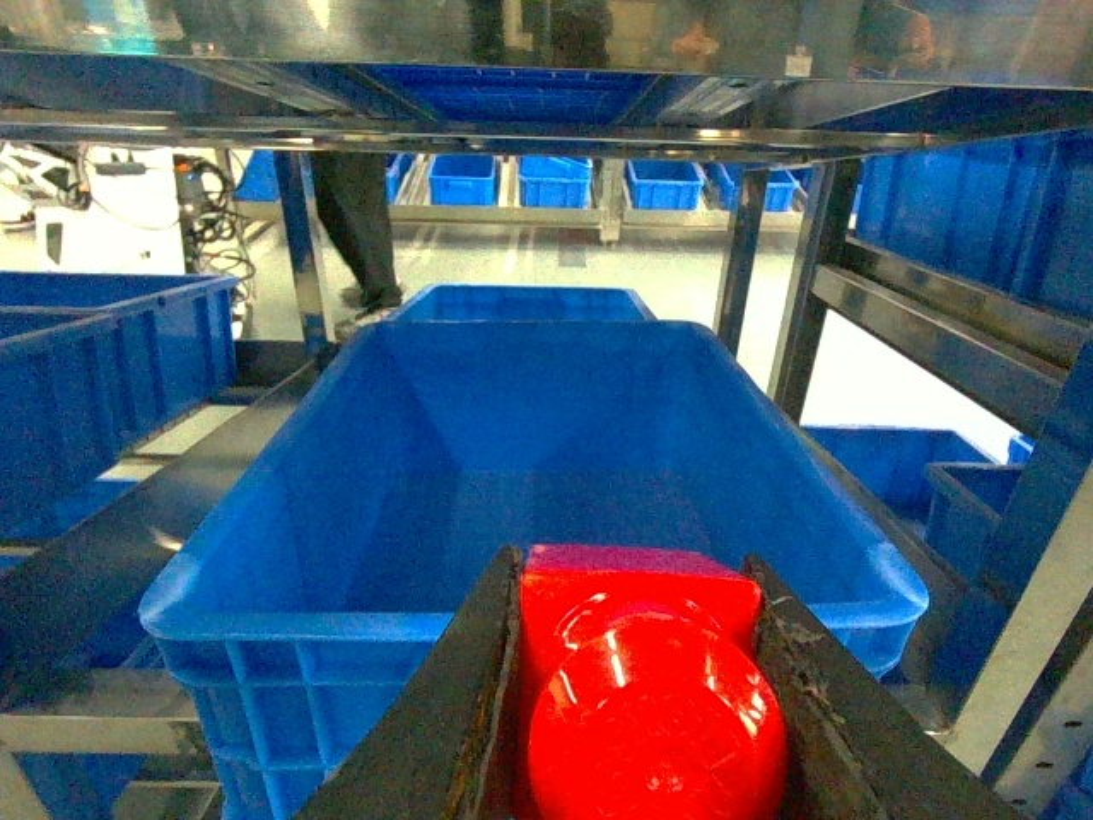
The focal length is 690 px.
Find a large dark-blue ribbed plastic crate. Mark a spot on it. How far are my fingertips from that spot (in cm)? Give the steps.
Where the fingertips would meet: pixel (618, 581), depth ≈ 10.1 cm
Large dark-blue ribbed plastic crate: pixel (513, 463), depth ≈ 72.0 cm
Ahead = object depth - fingertip depth = 72.0 - 10.1 = 61.9 cm
Right of the fingertips ≈ -5.5 cm
Down from the fingertips ≈ 1.6 cm
Total distance = √(ahead² + right² + down²) = √(61.9² + (-5.5)² + 1.6²) = 62.2 cm
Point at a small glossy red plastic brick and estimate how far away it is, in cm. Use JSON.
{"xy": [648, 720], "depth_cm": 6.8}
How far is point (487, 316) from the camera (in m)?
1.113
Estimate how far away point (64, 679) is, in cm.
44.2
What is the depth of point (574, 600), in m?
0.084
